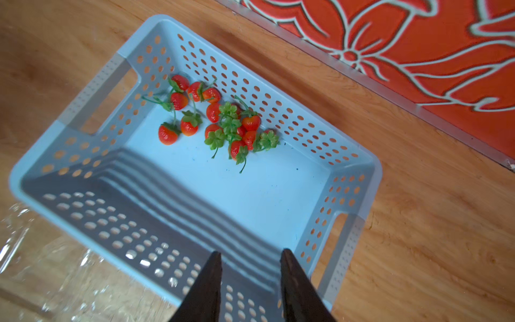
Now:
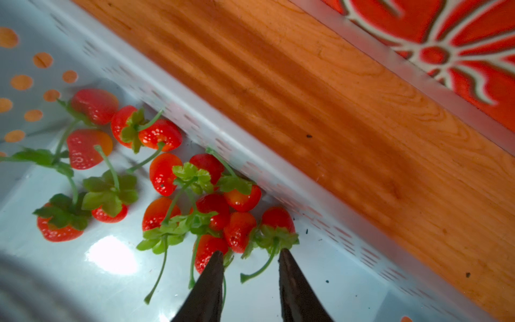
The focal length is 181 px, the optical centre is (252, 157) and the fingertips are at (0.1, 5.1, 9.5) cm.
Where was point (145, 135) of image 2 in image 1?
[206, 93]
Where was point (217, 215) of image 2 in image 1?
[240, 128]
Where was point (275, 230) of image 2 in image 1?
[267, 134]
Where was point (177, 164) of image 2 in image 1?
[220, 105]
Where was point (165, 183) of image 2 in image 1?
[214, 115]
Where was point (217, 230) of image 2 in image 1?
[240, 136]
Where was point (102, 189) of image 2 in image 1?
[189, 115]
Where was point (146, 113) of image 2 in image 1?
[203, 86]
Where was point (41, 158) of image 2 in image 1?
[161, 103]
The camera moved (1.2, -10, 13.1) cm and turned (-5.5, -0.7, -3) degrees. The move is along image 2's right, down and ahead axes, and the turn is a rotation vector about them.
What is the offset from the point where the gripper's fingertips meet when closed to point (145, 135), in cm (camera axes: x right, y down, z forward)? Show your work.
In image 1: (206, 93)
Lens distortion: small
Corrected for the turn = (206, 93) rotated by (5.5, 0.7, 3) degrees = (211, 71)
Disparity in x = 211 - 145 = 66 px
Pixels from centre = 211 - 252 = -41 px
Depth = (focal length * move right - pixels from centre * move ahead) / disparity = (181 * 1.2 - (-41) * 13.1) / 66 = (217.2 - (-537.1)) / 66 = 754.3 / 66 = 11.4 cm
Right of the camera = (x - centre x) * depth / focal length = (145 - 252) * 11.4 / 181 = -6.7 cm
Down from the camera = (y - centre y) * depth / focal length = (135 - 157) * 11.4 / 181 = -1.4 cm
Offset = (right, down, depth) - fingertips = (-6.7, -1.4, 11.4) - (0.1, 5.1, 9.5) = (-6.8, -6.5, 1.9) cm
Would closing now pinch that exact spot? no
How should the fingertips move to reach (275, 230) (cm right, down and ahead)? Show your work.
In image 1: (267, 134)
Lens distortion: small
Corrected for the turn = (267, 134) rotated by (5.5, 0.7, 3) degrees = (271, 117)
Disparity in y = 117 - 230 = -113 px
Pixels from centre = 117 - 157 = -40 px
Depth = (focal length * move down - pixels from centre * move ahead) / disparity = (181 * (-10) - (-40) * 13.1) / (-113) = (-1810 - (-524)) / (-113) = -1286 / (-113) = 11.4 cm
Right of the camera ~ 1.5 cm
Down from the camera ~ 4.3 cm
Offset = (right, down, depth) - fingertips = (1.5, 4.3, 11.4) - (0.1, 5.1, 9.5) = (1.4, -0.8, 1.9) cm
Would closing now pinch that exact spot? no
